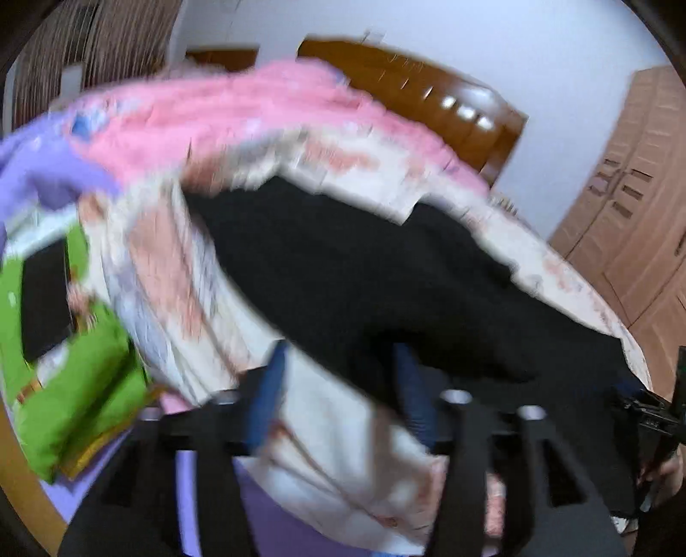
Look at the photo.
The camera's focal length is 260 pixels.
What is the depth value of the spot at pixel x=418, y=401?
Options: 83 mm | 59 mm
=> 83 mm
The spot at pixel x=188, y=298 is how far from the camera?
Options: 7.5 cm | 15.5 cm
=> 15.5 cm
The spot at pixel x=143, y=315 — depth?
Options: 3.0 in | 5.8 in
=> 5.8 in
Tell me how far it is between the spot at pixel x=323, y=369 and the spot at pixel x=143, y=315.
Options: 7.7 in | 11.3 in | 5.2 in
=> 5.2 in
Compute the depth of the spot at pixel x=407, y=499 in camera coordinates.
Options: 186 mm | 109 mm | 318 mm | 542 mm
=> 109 mm
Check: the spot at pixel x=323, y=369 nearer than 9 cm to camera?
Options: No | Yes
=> No
